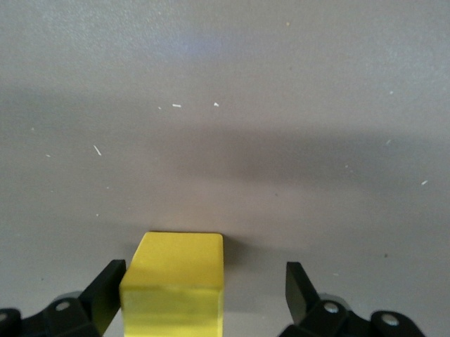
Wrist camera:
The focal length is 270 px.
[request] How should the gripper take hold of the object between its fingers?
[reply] Close the two black fingers evenly on its opposite flat sides and lift it straight up.
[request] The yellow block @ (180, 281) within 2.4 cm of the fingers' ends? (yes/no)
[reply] no
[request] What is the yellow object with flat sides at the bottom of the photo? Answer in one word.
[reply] Block
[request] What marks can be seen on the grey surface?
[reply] It is dotted with small white flecks and a few dark specks.
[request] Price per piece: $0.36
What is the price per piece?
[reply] $0.36 per piece
